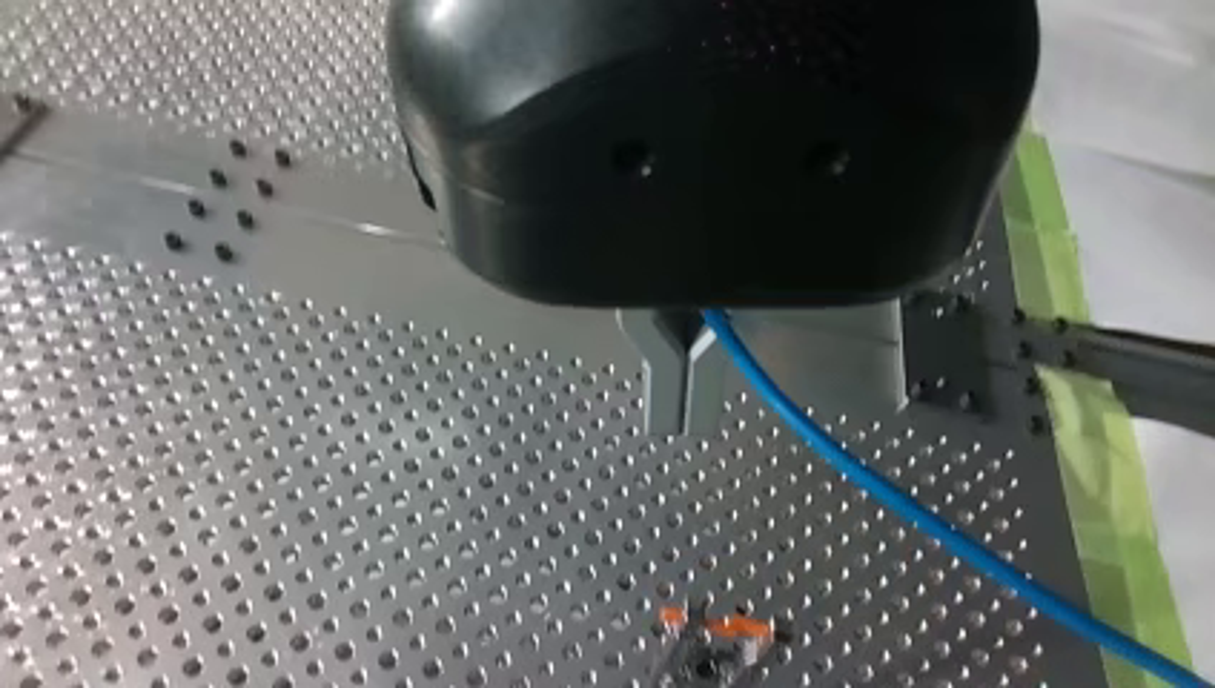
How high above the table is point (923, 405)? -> 0.0 cm.
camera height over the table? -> 40.1 cm.
